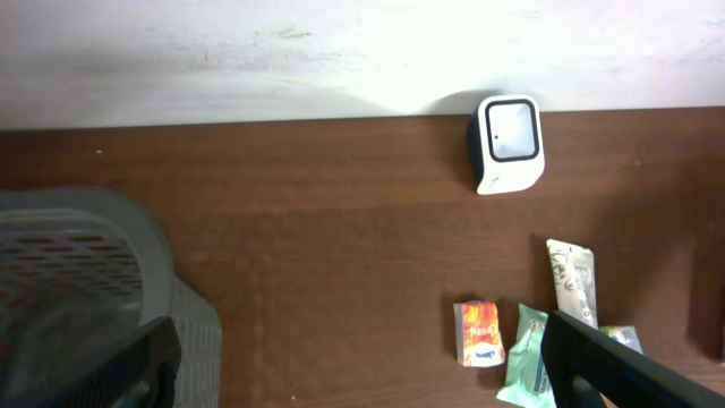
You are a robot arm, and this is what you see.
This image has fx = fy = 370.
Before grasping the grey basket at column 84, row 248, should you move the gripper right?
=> no
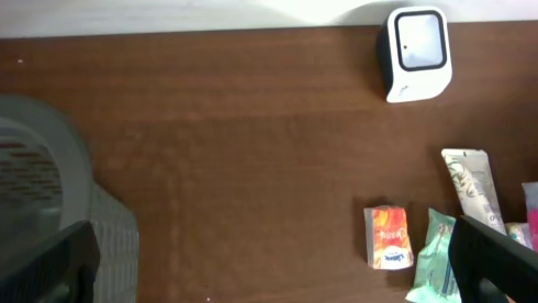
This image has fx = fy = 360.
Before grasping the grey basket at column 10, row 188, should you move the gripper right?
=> no
